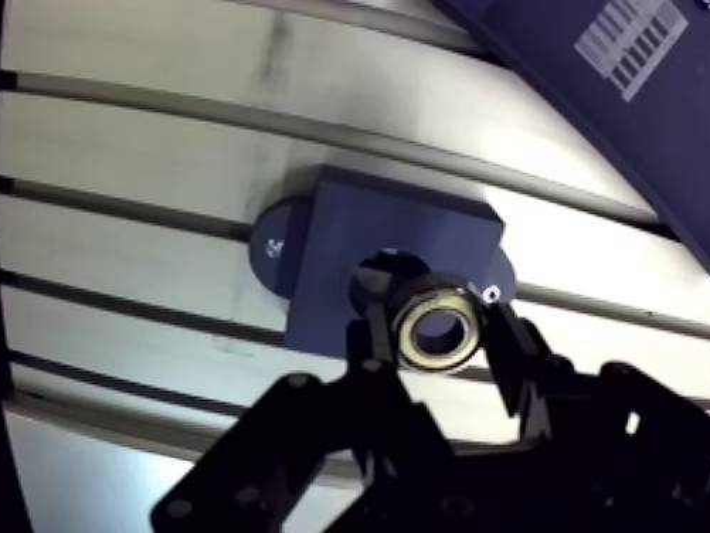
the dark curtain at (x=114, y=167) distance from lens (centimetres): No dark curtain visible.
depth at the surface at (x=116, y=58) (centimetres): 19
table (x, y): (x=143, y=155)
